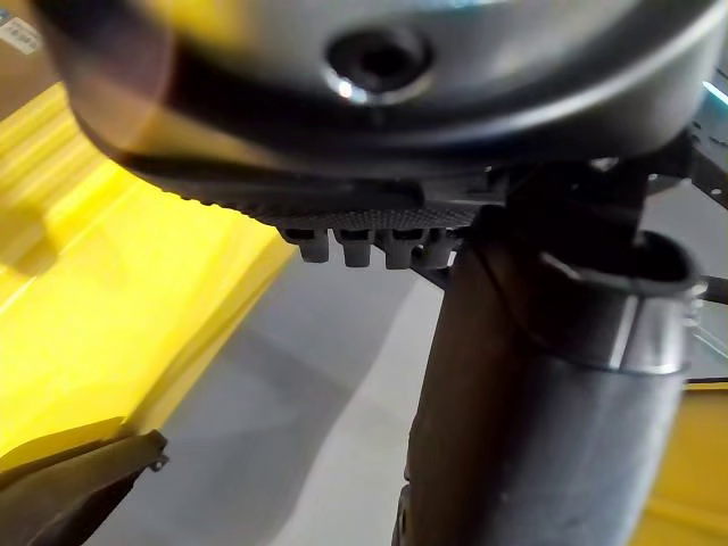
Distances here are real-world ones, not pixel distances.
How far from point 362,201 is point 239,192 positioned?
22mm

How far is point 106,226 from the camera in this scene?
15.5 cm

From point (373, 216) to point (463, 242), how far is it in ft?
0.065

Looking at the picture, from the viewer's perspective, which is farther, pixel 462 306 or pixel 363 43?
pixel 462 306

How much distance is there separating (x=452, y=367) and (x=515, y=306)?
0.068ft

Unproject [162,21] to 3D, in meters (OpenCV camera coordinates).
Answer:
(-0.025, -0.031, 0.038)

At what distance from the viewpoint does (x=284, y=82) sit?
0.140ft

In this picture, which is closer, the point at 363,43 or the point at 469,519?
the point at 363,43

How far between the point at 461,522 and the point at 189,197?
0.257 ft

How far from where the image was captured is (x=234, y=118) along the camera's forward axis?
0.046 meters

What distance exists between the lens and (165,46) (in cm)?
4.0

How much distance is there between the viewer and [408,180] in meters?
0.053

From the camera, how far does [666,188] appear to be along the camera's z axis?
58 mm

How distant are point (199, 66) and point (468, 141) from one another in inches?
1.38

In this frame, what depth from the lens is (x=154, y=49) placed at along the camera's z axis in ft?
0.134

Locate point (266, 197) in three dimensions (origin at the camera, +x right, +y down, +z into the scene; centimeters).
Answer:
(-2.0, -1.7, 6.1)

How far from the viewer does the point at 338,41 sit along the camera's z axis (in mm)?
40

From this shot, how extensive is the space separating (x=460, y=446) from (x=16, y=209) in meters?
0.173

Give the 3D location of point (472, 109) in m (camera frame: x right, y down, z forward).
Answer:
(0.012, -0.023, 0.044)

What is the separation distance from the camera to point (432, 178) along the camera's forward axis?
0.172 ft

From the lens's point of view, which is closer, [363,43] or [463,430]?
[363,43]
